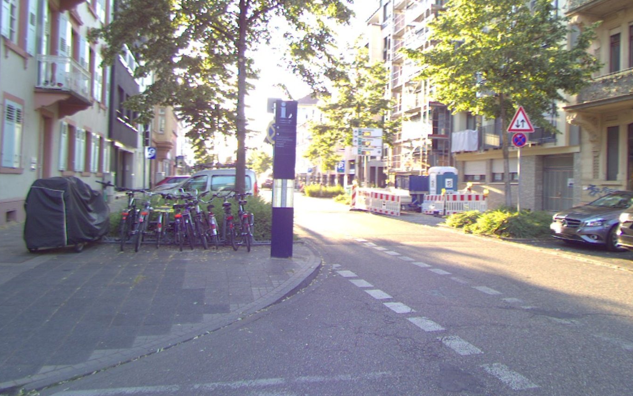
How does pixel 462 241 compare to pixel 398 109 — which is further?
pixel 398 109

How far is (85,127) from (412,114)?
824 inches

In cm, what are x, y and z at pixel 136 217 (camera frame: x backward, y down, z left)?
(-835, 32, 315)

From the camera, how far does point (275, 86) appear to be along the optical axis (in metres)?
15.0

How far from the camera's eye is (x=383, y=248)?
33.7 ft

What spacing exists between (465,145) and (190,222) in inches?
792

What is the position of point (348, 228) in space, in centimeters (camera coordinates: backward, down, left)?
(-1378, 88, -100)

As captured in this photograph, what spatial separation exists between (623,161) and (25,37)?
804 inches

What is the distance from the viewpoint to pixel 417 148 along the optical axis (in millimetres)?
31848

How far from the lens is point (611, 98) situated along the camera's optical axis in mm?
15747

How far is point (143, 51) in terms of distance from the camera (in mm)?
13016

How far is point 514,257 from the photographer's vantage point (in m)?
9.18

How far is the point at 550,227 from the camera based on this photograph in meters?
11.9

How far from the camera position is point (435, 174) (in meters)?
22.6

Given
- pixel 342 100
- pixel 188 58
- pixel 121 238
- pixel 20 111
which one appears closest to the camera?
pixel 121 238

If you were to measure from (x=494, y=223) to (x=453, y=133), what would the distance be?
15302mm

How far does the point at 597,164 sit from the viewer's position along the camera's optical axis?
18.0 metres

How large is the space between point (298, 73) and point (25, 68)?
7712 mm

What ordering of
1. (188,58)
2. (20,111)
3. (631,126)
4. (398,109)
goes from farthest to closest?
(398,109) → (631,126) → (188,58) → (20,111)

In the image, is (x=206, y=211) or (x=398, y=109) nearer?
(x=206, y=211)

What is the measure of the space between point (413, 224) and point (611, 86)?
872cm

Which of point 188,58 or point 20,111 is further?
point 188,58

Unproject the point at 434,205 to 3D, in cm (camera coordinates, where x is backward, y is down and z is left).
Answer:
(-2208, 33, -575)
